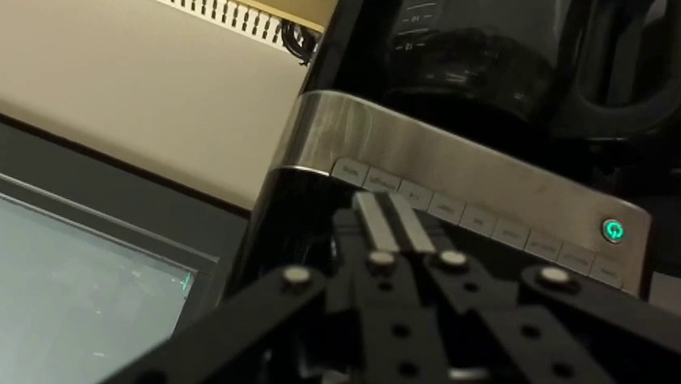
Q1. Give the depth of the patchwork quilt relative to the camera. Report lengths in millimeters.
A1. There isn't a patchwork quilt in this view.

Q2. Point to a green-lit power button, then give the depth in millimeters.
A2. (x=613, y=229), 306 mm

